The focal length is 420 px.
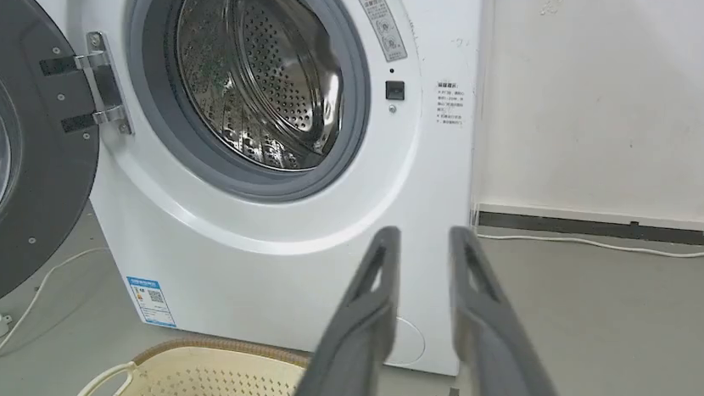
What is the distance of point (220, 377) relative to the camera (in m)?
0.624

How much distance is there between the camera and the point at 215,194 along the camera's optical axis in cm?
65.7

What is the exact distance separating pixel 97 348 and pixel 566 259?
100.9 cm

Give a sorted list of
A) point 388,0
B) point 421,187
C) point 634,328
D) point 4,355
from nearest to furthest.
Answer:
point 388,0 < point 421,187 < point 634,328 < point 4,355

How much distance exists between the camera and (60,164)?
593 mm

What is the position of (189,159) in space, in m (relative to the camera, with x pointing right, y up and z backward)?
(-0.233, 0.055, -0.647)

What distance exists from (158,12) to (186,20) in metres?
0.069

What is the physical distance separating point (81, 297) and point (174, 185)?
1.735ft

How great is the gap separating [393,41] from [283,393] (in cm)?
48.7

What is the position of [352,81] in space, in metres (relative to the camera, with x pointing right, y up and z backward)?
(0.002, 0.137, -0.502)

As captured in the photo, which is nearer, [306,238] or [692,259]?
[306,238]

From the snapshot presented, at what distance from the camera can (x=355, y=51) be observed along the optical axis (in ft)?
1.593

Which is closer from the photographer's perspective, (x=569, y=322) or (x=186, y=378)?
(x=186, y=378)

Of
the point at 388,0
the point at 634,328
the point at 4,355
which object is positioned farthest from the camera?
the point at 4,355

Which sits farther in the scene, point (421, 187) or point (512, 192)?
point (512, 192)

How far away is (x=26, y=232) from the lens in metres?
0.587

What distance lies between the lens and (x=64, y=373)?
2.599ft

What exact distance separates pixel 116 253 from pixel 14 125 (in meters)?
0.287

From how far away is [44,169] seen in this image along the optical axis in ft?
1.904

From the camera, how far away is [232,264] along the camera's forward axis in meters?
0.686

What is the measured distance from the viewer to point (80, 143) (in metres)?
0.606

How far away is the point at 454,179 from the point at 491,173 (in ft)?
1.872

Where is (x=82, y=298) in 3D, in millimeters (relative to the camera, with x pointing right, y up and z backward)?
(-595, -226, -997)
